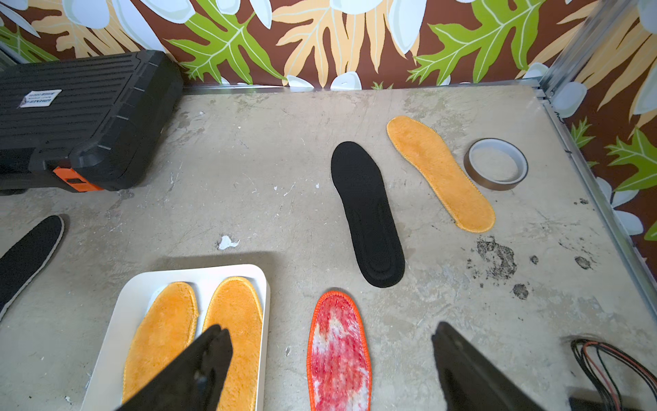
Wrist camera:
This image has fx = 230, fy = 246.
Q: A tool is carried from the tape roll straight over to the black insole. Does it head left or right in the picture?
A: left
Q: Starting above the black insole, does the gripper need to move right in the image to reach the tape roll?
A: yes
